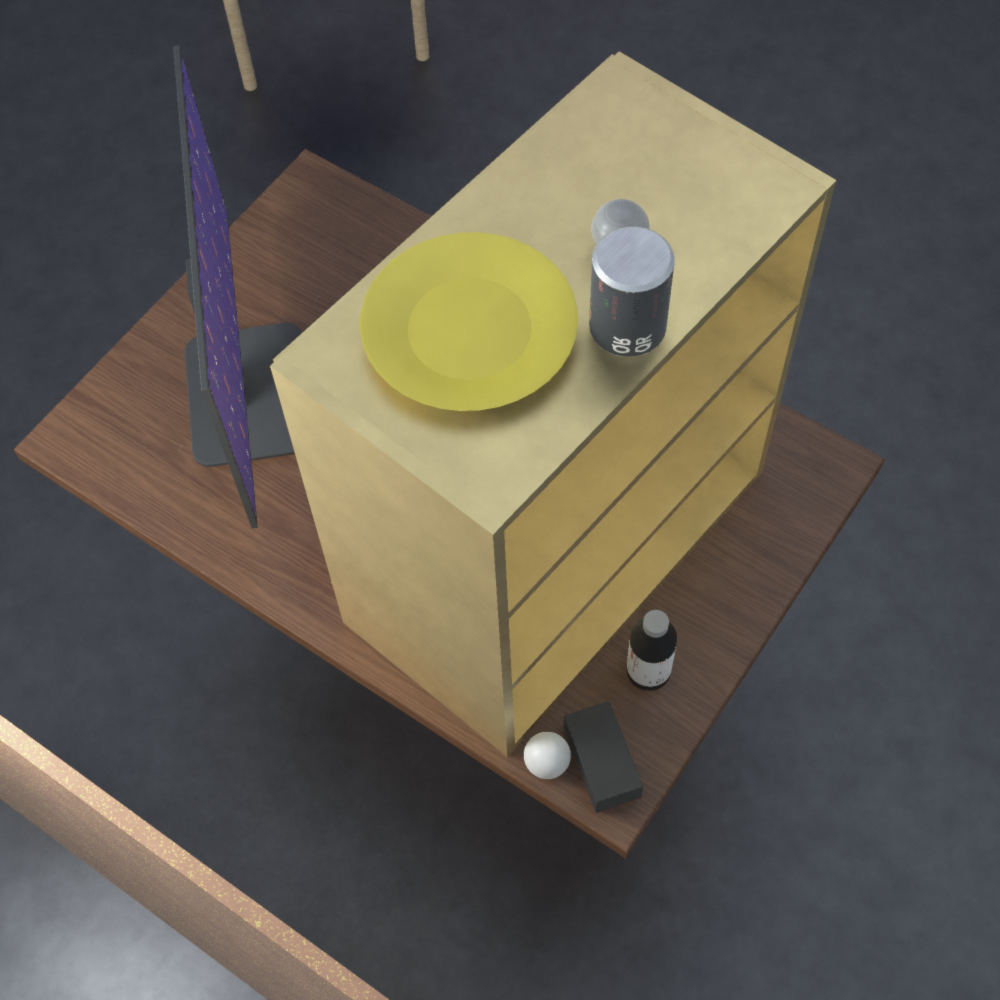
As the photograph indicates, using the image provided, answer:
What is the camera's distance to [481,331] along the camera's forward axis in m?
1.440

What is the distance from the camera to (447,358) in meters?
1.426

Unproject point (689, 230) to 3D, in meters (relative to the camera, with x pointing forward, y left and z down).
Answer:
(1.497, -0.189, -0.269)

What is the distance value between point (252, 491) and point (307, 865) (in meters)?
0.784

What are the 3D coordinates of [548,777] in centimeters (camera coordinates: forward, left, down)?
(181.3, -5.9, 33.5)

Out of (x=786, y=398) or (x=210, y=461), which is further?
(x=786, y=398)

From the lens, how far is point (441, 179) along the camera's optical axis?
3.113m

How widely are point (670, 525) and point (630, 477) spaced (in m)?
0.420

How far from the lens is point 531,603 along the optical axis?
1728 millimetres

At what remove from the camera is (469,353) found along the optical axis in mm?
1428

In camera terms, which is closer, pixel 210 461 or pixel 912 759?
pixel 210 461

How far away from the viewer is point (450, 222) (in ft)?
4.955

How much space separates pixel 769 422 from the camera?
6.261 feet

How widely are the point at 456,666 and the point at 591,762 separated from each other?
218 mm

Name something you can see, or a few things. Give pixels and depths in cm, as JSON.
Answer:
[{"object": "ball", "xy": [547, 755], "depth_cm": 179.9}, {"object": "can", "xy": [630, 291], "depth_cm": 133.2}]

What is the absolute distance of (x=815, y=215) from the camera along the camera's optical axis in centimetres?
156.0

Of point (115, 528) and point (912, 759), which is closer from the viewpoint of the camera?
point (912, 759)

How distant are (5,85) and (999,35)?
2.167 metres
